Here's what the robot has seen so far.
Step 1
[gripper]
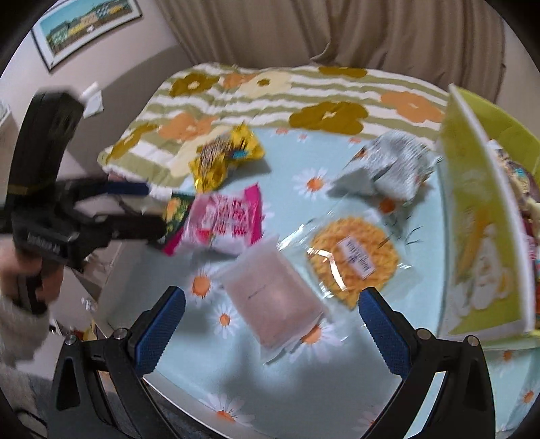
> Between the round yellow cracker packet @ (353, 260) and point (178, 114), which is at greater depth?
point (178, 114)
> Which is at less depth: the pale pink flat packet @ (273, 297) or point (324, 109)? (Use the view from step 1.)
That's the pale pink flat packet @ (273, 297).
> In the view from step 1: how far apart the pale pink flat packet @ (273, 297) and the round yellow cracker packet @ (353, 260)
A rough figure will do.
Looks like 8cm.
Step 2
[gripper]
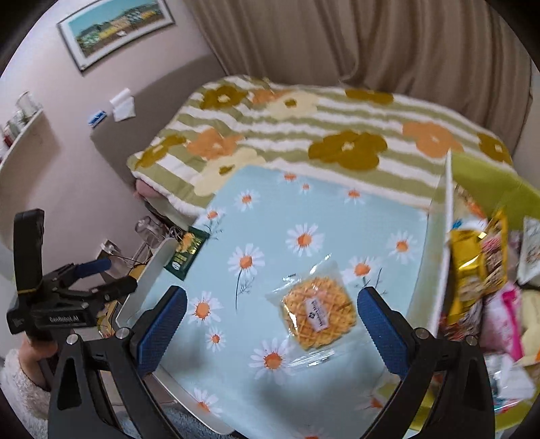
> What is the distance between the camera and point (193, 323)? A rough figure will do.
28cm or so.
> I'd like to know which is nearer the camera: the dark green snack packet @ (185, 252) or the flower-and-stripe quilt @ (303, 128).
It's the dark green snack packet.
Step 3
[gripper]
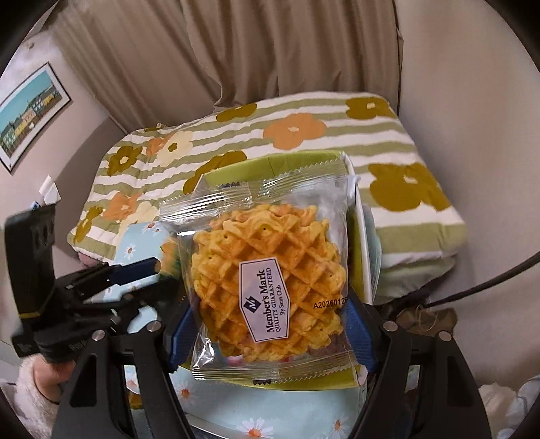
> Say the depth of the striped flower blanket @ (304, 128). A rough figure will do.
It's about 84cm away.
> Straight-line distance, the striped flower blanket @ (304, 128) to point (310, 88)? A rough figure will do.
Looks like 52cm.
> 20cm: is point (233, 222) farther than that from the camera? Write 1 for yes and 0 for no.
0
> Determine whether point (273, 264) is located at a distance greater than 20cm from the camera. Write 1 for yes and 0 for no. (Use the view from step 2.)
1
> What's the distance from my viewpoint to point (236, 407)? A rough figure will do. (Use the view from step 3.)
I'd estimate 24cm.
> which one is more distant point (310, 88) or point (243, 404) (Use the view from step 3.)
I'd go with point (310, 88).
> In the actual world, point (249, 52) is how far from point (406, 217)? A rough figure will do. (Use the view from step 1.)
Roughly 157cm.
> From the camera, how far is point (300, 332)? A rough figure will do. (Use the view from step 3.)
I'd estimate 9cm.
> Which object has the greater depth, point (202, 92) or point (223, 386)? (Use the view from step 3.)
Point (202, 92), by depth.
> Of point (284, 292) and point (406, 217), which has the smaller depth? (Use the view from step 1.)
Looks like point (284, 292).
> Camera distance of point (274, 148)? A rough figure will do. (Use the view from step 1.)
I'd say 32cm.
